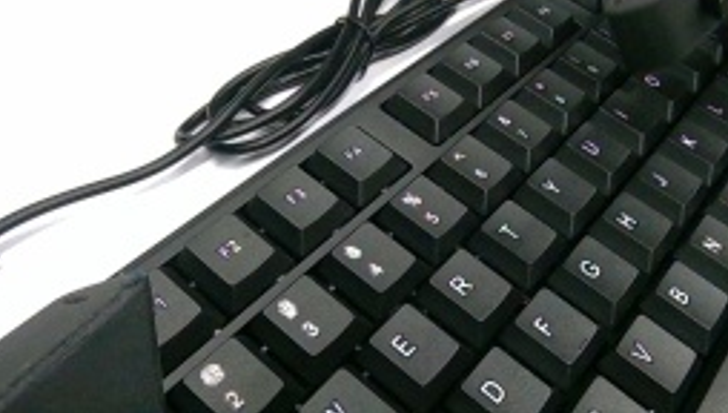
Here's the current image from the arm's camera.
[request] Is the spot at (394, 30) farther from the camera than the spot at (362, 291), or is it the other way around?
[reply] the spot at (394, 30)
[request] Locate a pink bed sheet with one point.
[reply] not found
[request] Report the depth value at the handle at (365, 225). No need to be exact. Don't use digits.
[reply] handle not visible
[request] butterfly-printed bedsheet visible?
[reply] nope
